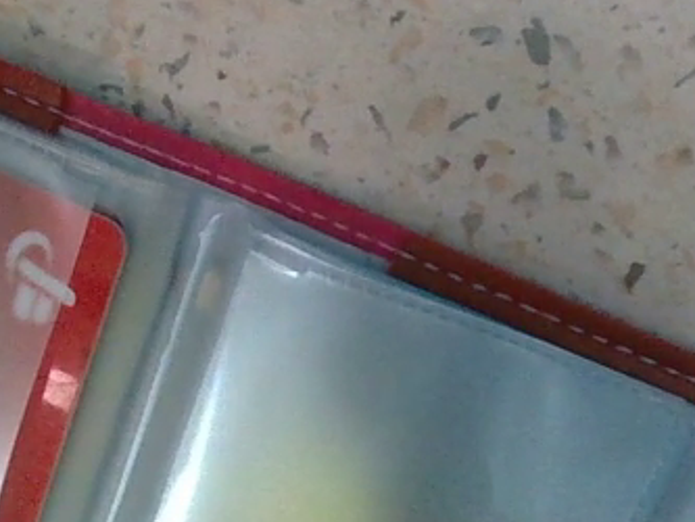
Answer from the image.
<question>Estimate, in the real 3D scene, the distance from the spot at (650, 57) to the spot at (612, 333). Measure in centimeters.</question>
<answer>3.2 cm</answer>
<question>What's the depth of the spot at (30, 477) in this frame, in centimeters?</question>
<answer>10.1 cm</answer>
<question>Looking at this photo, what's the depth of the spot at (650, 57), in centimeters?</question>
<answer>9.1 cm</answer>
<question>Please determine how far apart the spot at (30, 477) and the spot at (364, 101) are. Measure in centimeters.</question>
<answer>6.1 cm</answer>
